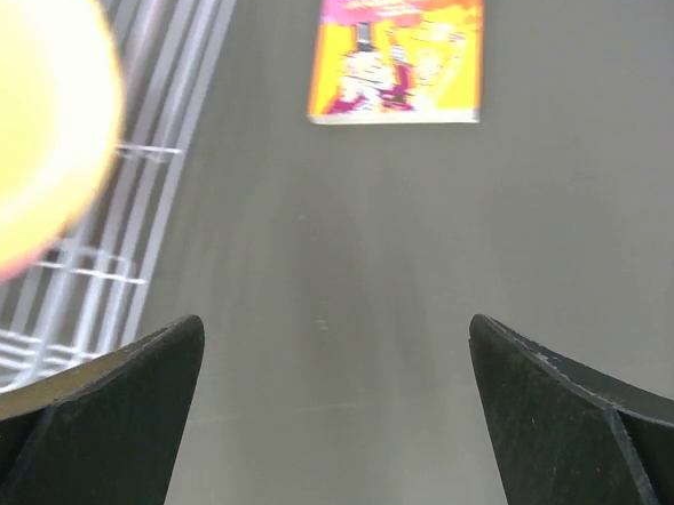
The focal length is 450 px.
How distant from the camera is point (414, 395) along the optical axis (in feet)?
0.988

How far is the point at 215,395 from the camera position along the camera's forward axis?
0.332 metres

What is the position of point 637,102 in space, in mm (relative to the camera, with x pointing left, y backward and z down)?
(-216, -317, -108)

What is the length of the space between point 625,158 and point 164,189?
0.359 meters

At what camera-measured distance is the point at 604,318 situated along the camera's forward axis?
11.29 inches

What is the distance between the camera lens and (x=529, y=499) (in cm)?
10.1

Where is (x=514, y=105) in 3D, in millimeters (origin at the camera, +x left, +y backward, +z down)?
(-134, -337, -111)

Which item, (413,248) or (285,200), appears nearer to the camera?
(413,248)

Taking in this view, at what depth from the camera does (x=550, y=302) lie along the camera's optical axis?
0.297m

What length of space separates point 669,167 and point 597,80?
0.268 feet

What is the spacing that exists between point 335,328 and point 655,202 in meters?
0.236

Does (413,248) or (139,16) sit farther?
(139,16)

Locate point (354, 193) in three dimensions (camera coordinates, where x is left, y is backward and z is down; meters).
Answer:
(-0.013, -0.348, -0.045)

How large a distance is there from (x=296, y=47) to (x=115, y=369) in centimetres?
36.1

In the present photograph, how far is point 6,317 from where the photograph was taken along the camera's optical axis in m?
0.392

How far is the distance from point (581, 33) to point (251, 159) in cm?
27.6

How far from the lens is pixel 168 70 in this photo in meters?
0.418

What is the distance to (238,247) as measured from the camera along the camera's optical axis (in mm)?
358

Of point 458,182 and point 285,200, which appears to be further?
point 285,200

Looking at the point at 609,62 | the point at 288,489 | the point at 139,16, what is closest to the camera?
the point at 288,489

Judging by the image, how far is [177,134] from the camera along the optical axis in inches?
15.66

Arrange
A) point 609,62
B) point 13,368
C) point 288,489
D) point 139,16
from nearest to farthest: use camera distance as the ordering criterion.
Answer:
1. point 288,489
2. point 609,62
3. point 13,368
4. point 139,16

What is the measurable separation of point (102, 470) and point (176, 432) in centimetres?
3.9
